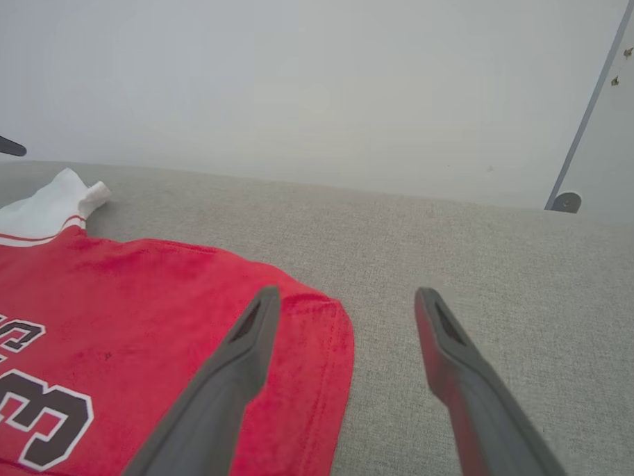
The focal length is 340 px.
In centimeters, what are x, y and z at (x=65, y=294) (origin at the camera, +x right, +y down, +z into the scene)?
(-19.8, 4.4, 28.3)

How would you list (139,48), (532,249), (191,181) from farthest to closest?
(139,48), (191,181), (532,249)

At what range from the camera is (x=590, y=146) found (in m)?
0.50

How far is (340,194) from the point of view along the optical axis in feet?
1.27

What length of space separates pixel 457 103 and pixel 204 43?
38.7 centimetres

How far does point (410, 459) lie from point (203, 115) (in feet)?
1.95

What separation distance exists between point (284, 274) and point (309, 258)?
0.03m

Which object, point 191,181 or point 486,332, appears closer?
point 486,332

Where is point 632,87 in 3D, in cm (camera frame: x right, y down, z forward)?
(43.7, -21.0, 43.4)

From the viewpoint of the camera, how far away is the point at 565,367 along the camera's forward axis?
208 mm

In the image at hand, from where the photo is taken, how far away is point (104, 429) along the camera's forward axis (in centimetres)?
20.1

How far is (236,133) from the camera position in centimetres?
61.0

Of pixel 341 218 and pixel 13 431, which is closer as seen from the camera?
pixel 13 431

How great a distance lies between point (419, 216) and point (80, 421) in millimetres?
308

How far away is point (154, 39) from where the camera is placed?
548 millimetres

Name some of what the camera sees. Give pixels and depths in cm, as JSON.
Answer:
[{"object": "wall", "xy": [315, 78], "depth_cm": 51.0}]

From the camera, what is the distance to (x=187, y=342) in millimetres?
239

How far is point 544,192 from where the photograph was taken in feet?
1.68
